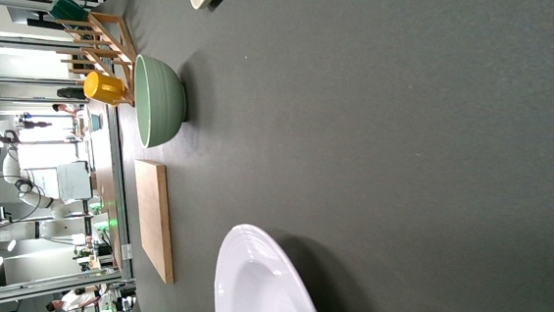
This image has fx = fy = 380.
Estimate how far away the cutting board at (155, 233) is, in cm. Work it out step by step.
True span ~ 24.9 cm
Edge pixels: (149, 161), (159, 276)
Span in pixels = sqrt((159 - 149)**2 + (276 - 161)**2) = 115 px
Depth = focal length * true span / span in pixels = 380 * 24.9 / 115 = 82.3 cm
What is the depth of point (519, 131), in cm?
14.3
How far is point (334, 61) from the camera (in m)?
0.24
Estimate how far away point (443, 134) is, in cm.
17.3
